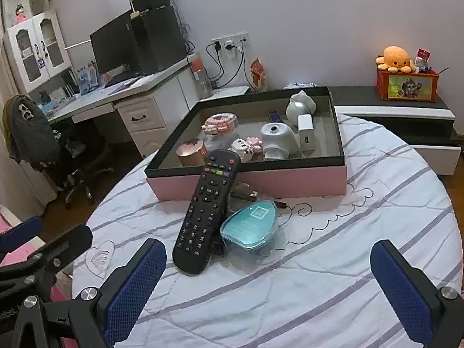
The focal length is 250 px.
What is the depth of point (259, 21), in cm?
121.8
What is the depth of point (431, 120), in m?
0.975
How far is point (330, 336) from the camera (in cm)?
17.0
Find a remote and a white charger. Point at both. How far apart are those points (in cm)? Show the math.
Remote: pixel (208, 206), depth ≈ 27.0 cm
White charger: pixel (305, 120), depth ≈ 37.7 cm
Gap across the image ≈ 17.5 cm
Depth gap = 37.7 - 27.0 = 10.7 cm
Total distance = √(gap across the image² + depth gap²) = √(17.5² + 10.7²) = 20.5 cm
